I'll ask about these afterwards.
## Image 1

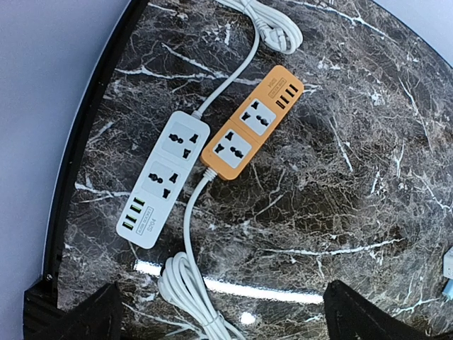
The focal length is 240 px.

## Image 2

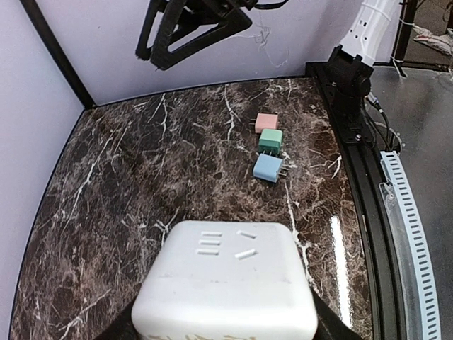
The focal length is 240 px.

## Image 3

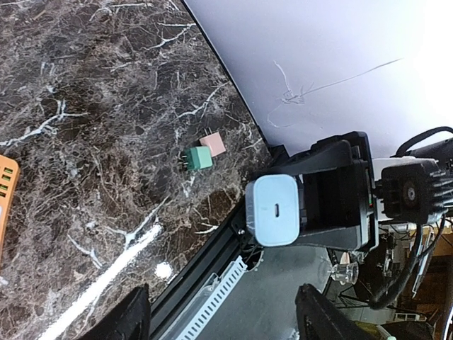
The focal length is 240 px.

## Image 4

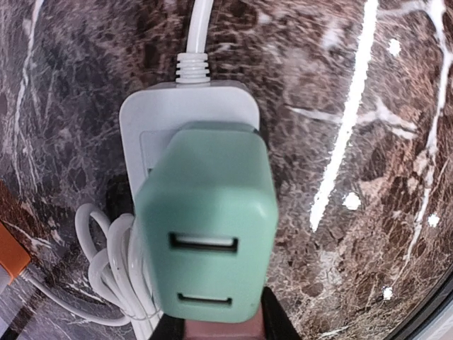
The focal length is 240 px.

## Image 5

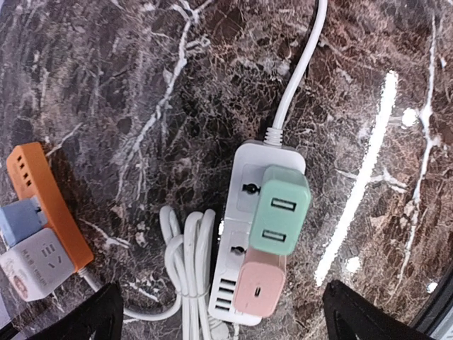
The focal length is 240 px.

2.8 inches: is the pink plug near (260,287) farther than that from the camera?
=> yes
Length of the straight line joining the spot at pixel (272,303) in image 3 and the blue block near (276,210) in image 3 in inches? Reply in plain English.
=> approx 21.2 inches
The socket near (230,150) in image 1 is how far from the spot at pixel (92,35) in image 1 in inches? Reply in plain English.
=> roughly 9.5 inches
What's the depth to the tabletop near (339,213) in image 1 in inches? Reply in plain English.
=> Approximately 12.8 inches.
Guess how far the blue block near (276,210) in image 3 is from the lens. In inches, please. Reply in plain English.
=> Maybe 5.6 inches.
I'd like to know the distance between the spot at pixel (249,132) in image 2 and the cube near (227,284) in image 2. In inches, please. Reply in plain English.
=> I'd say 17.9 inches.
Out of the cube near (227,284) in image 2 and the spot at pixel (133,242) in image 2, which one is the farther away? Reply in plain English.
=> That would be the spot at pixel (133,242) in image 2.
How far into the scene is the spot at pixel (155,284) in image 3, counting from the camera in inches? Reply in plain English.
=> It's 14.6 inches away.
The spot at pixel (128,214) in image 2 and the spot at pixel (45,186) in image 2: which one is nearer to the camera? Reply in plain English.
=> The spot at pixel (128,214) in image 2, I think.
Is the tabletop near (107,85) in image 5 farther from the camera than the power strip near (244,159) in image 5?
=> yes
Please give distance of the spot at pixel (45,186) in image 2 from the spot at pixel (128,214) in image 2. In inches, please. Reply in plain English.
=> That's roughly 13.0 inches.
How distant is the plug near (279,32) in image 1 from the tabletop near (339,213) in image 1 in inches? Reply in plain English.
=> Approximately 10.6 inches.
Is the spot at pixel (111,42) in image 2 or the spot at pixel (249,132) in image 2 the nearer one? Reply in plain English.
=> The spot at pixel (249,132) in image 2 is in front.
